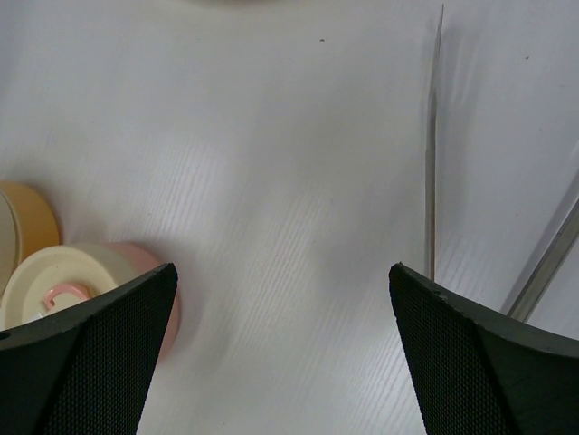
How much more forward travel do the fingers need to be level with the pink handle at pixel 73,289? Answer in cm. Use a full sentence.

Depth-wise, along the approach, the pink handle at pixel 73,289 lies in front of the fingers by 3.8 cm.

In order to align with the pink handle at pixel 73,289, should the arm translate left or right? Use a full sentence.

To bring the tool in line with the pink handle at pixel 73,289, nudge it left.

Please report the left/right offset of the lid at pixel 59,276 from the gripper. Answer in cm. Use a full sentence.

The lateral move that lines the hand up with the lid at pixel 59,276 is 15.8 cm to the left.

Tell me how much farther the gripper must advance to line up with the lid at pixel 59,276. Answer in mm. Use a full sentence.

To be level with the lid at pixel 59,276, the gripper must still advance 49 mm.

